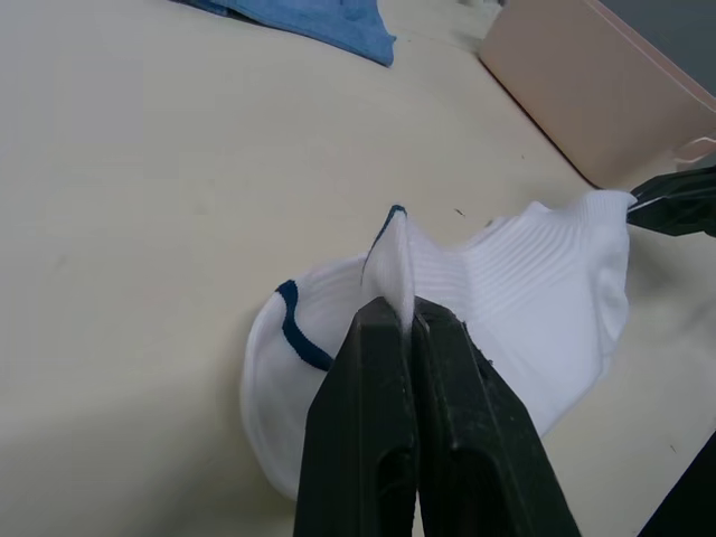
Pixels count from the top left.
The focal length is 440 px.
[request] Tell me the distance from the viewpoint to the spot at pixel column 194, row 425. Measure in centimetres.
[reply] 11.9 centimetres
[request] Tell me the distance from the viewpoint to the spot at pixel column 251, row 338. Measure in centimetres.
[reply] 13.0 centimetres
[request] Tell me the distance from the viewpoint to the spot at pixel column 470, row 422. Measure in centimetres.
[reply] 6.0 centimetres
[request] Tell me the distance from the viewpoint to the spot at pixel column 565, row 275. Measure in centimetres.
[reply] 18.1 centimetres
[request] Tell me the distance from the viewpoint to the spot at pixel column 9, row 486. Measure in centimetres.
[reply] 9.6 centimetres
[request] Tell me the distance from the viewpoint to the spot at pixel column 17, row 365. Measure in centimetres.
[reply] 10.9 centimetres
